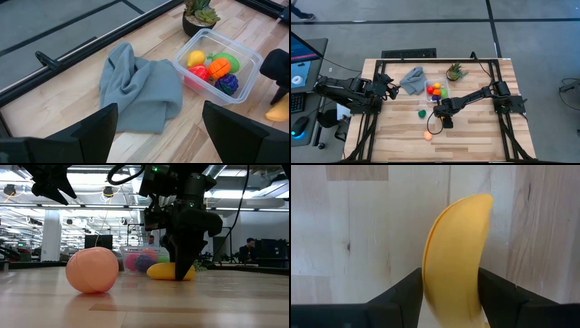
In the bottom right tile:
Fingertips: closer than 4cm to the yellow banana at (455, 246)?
yes
